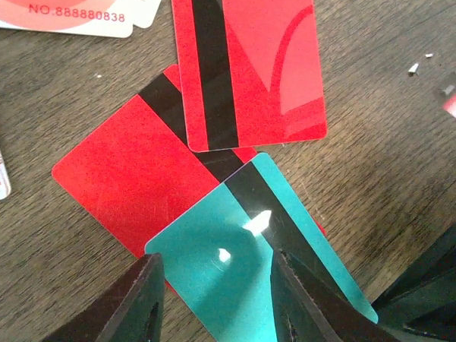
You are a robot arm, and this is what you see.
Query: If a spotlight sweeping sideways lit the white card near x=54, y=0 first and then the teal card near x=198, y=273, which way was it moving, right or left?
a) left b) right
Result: b) right
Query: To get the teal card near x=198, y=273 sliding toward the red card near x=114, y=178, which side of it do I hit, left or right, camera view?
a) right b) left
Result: a) right
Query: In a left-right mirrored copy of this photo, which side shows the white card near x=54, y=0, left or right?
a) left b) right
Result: b) right
